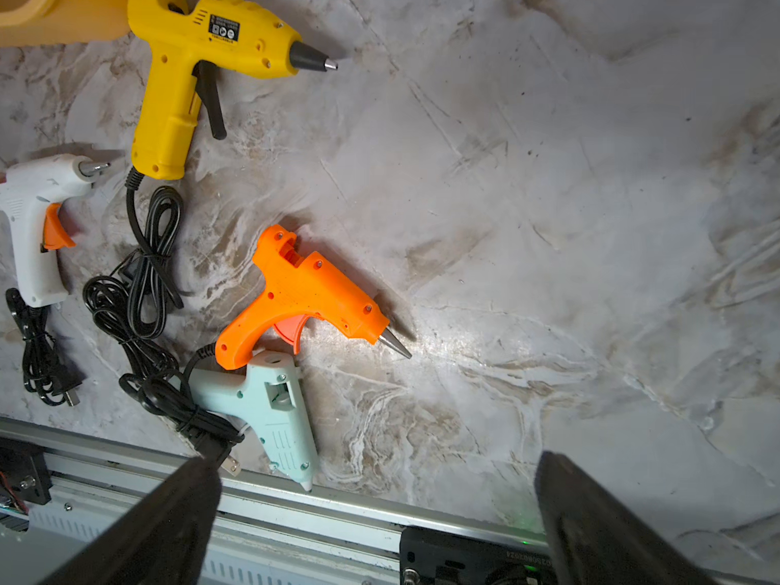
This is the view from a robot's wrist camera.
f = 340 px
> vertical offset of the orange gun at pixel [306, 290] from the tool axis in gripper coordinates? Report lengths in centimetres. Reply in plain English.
The up/down move of the end effector in its own frame that lines it up with the orange gun at pixel [306, 290] is 2.1cm down.
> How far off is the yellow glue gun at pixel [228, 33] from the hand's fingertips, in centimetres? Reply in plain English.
Looks like 22.4cm.
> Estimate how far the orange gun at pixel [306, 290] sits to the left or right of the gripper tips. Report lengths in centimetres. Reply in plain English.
From here, 5.0cm to the left.
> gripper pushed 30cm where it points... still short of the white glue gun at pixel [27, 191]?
no
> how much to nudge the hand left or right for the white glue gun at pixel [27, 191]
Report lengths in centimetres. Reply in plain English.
27.7cm to the left, roughly.
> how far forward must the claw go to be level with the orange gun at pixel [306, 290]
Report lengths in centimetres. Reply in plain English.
13.8cm.
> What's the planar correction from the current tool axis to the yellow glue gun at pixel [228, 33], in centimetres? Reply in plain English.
It's 8.8cm to the left and 11.6cm up in the gripper's frame.
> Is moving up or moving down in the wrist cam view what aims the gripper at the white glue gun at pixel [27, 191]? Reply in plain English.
Shift up.
